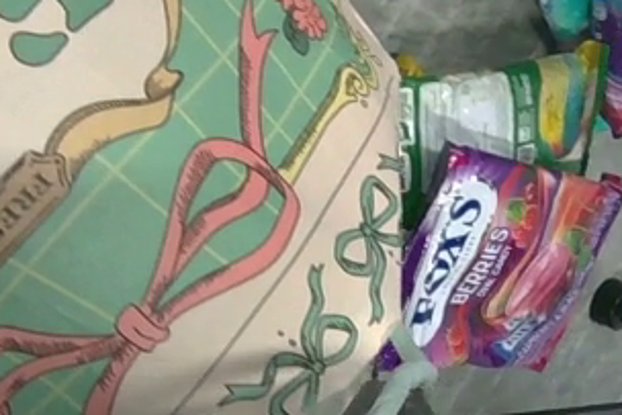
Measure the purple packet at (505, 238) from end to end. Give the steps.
Physical size ≈ 12.5 cm
Endpoints: (448, 366), (539, 165)
Size in pixels = √((539 − 448)² + (366 − 165)²) = 221 px
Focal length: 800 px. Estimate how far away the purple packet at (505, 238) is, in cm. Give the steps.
Depth = focal length × physical size / size in pixels = 800 × 12.5 / 221 = 45.2 cm
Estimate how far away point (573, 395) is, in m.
0.708
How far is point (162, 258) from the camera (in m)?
0.149
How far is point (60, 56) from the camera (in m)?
0.137
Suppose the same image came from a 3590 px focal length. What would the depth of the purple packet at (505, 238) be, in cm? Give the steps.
Depth = focal length × physical size / size in pixels = 3590 × 12.5 / 221 = 203.1 cm
